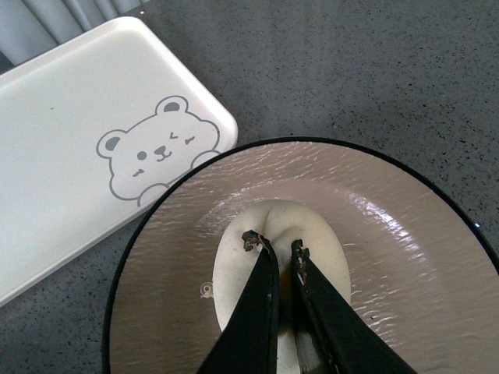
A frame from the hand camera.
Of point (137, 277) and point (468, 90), point (137, 277) is higher.
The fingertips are 5.2 in off the counter.
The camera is 9.1 in above the counter.
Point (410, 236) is 1.6 in above the counter.
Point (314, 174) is 1.7 in above the counter.
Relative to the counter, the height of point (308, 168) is 1.8 in.
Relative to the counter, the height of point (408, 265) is 1.4 in.
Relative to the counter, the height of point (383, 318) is 1.3 in.
